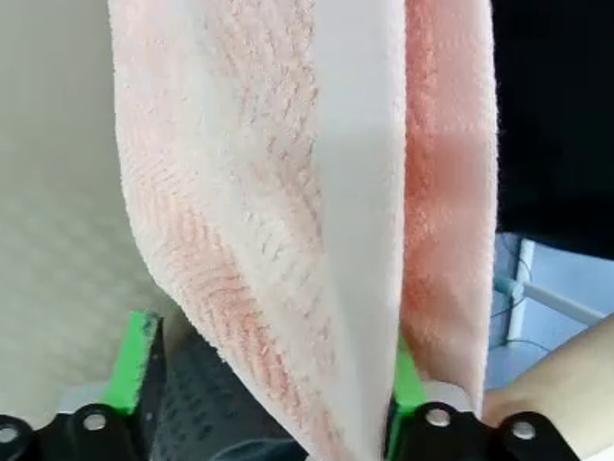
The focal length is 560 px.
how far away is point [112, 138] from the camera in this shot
17.8 inches

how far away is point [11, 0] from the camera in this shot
15.2 inches

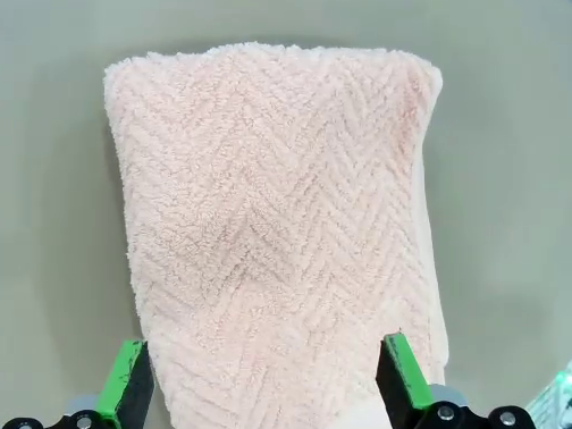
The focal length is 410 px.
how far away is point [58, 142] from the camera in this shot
8.1 inches

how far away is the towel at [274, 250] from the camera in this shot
8.1 inches

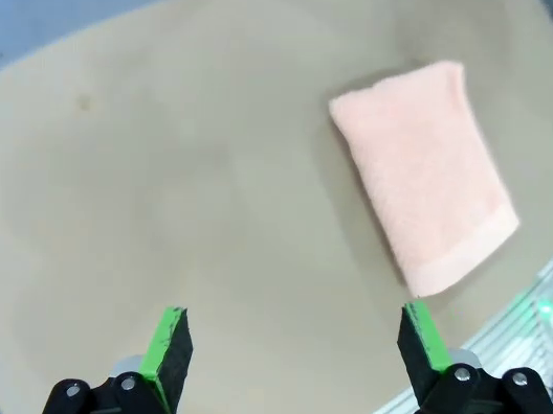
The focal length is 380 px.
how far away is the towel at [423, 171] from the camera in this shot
16.3 inches

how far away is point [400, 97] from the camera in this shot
16.4 inches

